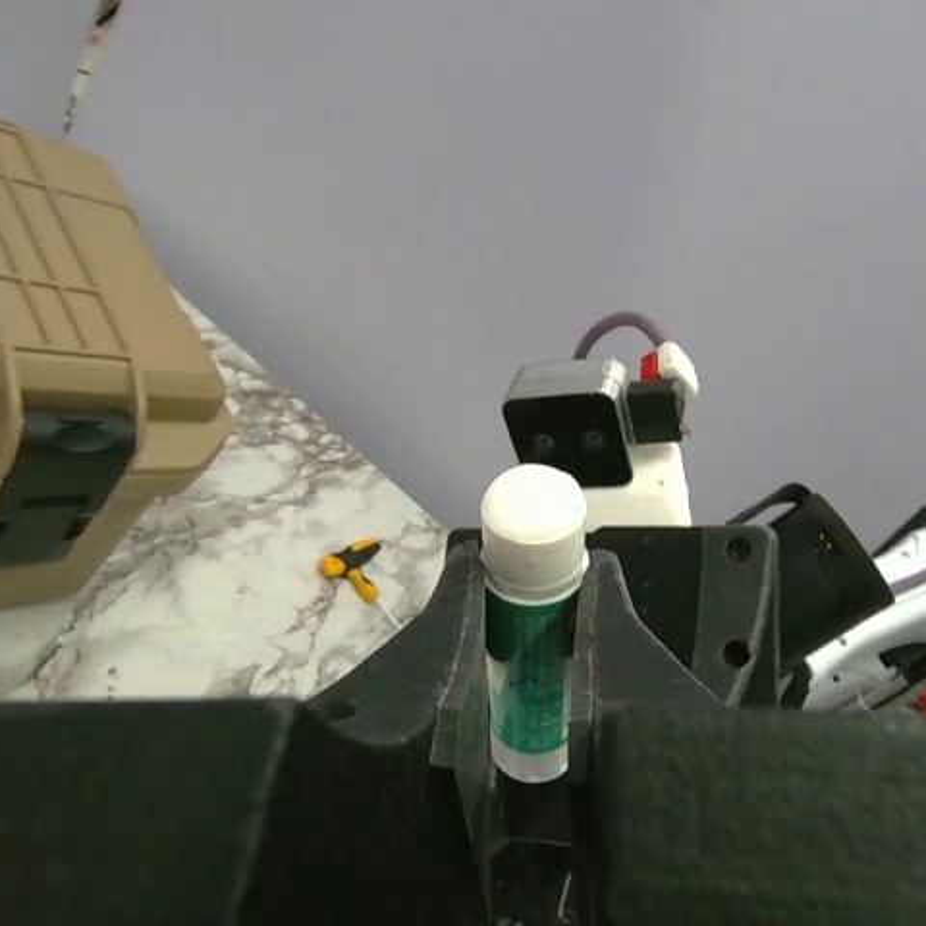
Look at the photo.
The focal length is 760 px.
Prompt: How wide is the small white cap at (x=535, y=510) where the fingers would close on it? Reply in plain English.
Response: Close to 16 millimetres.

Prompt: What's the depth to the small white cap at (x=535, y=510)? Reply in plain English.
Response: That's 124 millimetres.

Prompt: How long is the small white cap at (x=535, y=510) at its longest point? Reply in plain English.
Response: I'd put the small white cap at (x=535, y=510) at 23 millimetres.

